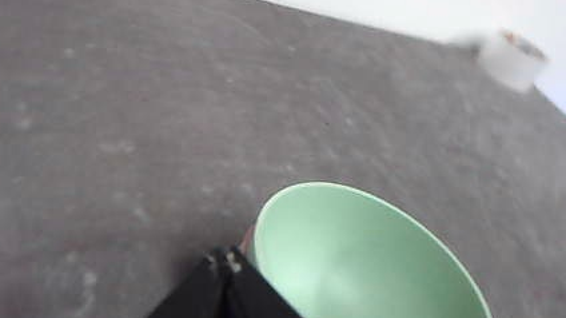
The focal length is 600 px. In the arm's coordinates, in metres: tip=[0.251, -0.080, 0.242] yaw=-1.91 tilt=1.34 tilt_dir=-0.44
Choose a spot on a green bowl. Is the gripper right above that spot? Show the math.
Green bowl: at (363, 271)
Going straight down, the gripper lands: below the picture
Offset right in the picture ≈ 0.166 m
Offset up in the picture ≈ 0.196 m
Picture right, in the arm's axes = (cos(yaw), sin(yaw)) = (cos(-1.91), sin(-1.91)) = (-0.333, -0.943)
Picture up, in the arm's axes = (-sin(yaw), cos(yaw)) = (0.943, -0.333)
Move = offset right · picture right + offset up · picture up = 0.166 · (-0.333, -0.943) + 0.196 · (0.943, -0.333) = (0.130, -0.222) m
Goal = tip + move = (0.251, -0.080) + (0.130, -0.222) = (0.381, -0.302) m
Distance to move = √(0.130² + (-0.222)²) = 0.257 m
Lined up (within 0.02 m)? 0.257 ≥ 0.02, so no
